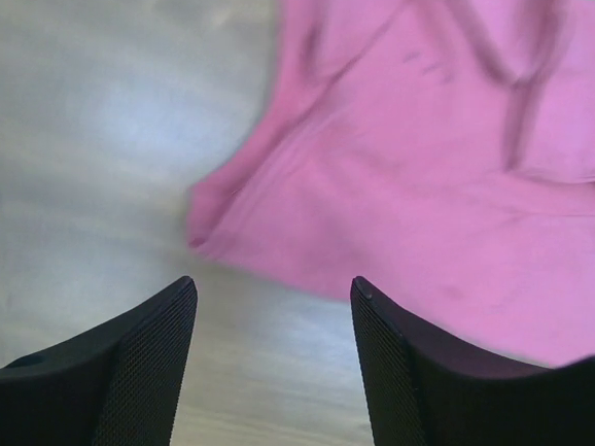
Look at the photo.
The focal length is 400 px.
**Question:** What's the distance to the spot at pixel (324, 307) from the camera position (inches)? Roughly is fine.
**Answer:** Around 10 in.

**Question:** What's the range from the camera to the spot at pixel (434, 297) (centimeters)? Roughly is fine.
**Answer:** Around 27 cm.

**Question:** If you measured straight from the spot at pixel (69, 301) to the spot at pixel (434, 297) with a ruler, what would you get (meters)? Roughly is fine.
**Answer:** Around 0.23 m.

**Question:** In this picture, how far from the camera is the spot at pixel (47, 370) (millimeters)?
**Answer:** Around 67 mm.

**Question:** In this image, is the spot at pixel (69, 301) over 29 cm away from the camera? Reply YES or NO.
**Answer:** NO.

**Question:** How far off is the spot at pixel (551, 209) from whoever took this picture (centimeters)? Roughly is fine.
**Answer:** Around 28 cm.

